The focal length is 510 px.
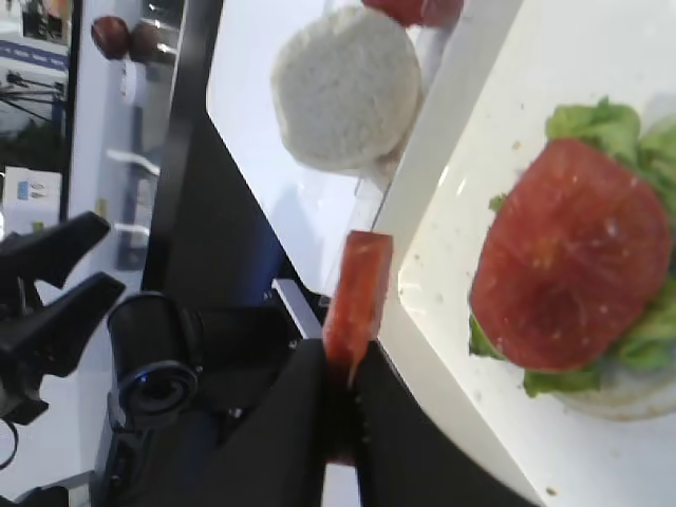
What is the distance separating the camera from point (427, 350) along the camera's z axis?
0.932ft

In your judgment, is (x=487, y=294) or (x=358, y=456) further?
(x=487, y=294)

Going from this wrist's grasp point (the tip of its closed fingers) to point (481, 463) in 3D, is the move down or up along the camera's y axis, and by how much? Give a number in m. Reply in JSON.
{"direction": "down", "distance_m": 0.069}

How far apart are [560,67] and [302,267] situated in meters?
0.27

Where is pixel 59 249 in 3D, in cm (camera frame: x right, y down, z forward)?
(-21.1, 0.9, 39.0)

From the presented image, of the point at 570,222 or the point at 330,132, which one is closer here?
the point at 570,222

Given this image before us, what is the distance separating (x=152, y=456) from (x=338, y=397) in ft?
1.59

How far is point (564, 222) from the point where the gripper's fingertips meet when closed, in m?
0.10

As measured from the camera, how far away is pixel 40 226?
1.71 metres

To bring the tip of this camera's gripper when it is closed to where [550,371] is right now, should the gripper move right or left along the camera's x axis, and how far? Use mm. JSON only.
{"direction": "right", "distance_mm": 73}

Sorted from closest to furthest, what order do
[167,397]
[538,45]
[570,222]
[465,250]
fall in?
[570,222] → [538,45] → [465,250] → [167,397]

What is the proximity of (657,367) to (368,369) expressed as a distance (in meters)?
0.12

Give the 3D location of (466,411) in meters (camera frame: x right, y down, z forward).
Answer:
(0.062, 0.086, 0.255)

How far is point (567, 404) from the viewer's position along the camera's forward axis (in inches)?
7.71

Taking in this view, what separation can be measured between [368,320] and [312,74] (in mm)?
197

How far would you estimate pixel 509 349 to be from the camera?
0.19 meters

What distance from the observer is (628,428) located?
0.19 metres

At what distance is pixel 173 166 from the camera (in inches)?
31.68

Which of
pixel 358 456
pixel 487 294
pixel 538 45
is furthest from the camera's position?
pixel 538 45

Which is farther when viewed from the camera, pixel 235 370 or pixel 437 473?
pixel 235 370

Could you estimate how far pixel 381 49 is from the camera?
0.27 metres

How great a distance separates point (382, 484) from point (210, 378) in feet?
1.37

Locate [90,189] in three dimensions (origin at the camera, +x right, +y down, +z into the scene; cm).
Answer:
(-73.6, -14.1, 152.6)

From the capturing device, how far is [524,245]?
186 mm

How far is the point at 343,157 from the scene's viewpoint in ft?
0.99

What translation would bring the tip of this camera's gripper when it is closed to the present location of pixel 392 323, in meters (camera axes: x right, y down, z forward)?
(0.030, 0.017, 0.180)

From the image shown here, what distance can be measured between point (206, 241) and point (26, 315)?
541 millimetres
